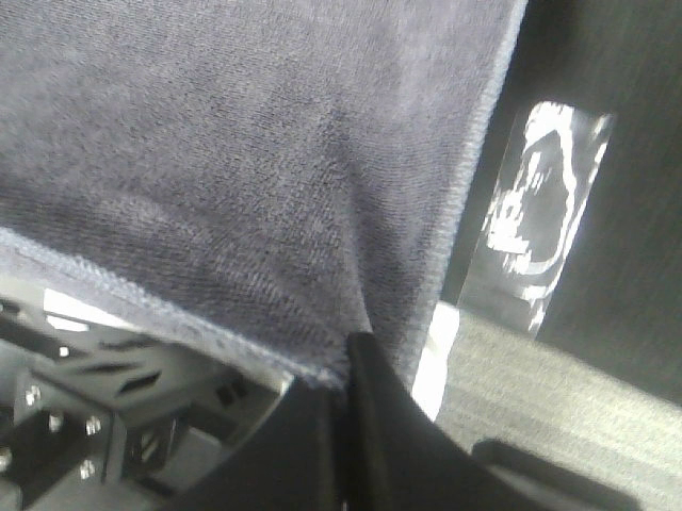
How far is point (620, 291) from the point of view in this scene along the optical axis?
27.9 cm

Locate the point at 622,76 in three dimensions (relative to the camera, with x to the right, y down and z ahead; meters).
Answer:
(0.132, -0.076, 0.253)

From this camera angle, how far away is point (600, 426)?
1.007m

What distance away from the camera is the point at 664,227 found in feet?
0.869

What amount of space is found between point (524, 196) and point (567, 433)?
91.3 cm

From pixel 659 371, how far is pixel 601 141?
4.98 inches

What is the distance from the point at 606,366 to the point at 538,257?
0.071m

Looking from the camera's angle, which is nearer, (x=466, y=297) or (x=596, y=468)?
(x=466, y=297)

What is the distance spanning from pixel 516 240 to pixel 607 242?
4.4 centimetres

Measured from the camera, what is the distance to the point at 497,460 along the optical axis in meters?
0.272

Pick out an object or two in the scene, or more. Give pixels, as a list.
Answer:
- towel (236,160)

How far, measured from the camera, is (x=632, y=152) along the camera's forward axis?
0.854ft

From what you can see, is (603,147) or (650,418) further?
(650,418)

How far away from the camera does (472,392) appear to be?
1.067 m

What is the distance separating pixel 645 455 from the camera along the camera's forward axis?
0.998 metres

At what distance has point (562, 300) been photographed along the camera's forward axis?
0.289m

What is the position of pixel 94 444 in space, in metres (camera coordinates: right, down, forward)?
(-0.166, 0.140, 0.362)
